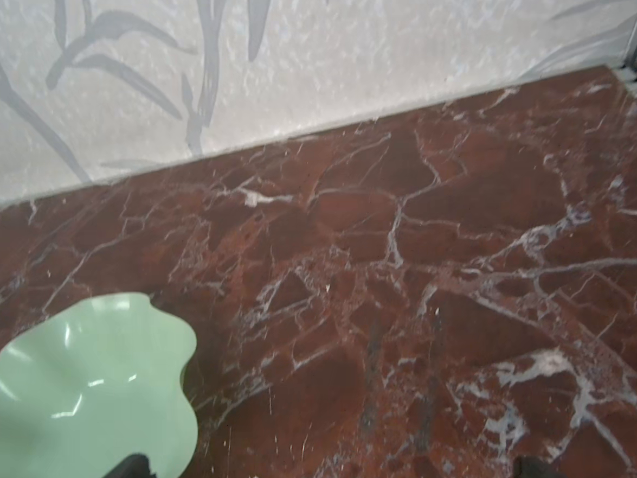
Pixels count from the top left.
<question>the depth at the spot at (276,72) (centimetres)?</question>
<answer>It's about 49.6 cm away.</answer>
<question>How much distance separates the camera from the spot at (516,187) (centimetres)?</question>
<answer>Somewhere near 36.2 cm.</answer>
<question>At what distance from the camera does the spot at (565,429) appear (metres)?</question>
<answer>0.232 m or so.</answer>
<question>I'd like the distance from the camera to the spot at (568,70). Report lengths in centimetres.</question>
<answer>44.6 cm, roughly.</answer>
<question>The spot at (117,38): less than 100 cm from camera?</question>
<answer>yes</answer>
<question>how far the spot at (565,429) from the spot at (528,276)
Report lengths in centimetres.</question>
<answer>11.3 cm or so.</answer>
